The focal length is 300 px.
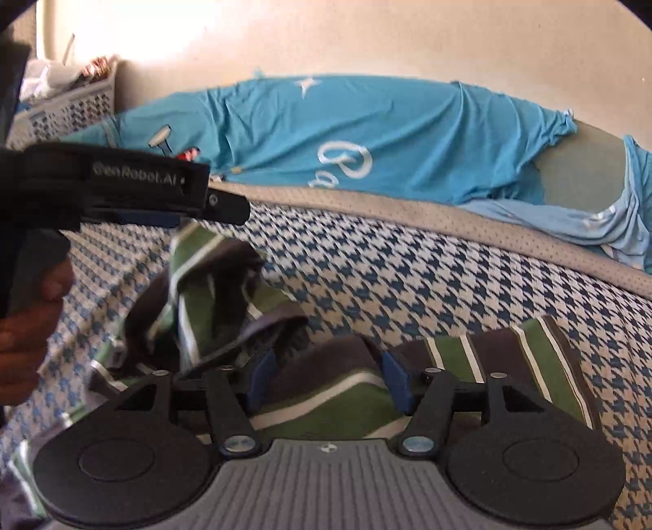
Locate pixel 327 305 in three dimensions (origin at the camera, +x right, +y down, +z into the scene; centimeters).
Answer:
(-0.1, 1.9, 25.3)

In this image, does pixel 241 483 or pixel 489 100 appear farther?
pixel 489 100

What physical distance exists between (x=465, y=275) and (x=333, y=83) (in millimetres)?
305

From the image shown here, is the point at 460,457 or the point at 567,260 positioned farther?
the point at 567,260

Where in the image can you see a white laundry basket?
[69, 106]

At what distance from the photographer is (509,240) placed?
29.8 cm

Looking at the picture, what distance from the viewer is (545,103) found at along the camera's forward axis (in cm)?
29.5

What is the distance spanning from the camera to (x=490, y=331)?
0.215m

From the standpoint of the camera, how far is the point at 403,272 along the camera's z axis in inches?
10.98

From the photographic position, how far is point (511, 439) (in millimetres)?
52

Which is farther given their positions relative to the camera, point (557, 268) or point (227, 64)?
point (227, 64)

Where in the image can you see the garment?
(191, 261)

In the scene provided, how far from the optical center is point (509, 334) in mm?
209

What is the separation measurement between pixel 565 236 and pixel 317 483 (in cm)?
36.8

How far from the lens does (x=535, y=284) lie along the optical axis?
25.3cm

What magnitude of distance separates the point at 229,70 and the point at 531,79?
528 millimetres

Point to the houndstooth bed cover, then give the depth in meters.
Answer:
[407, 277], 0.273 meters

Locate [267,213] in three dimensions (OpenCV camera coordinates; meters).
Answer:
(-0.080, -0.091, 0.387)

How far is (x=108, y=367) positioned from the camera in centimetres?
19.0

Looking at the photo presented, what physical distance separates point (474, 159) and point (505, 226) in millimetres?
87
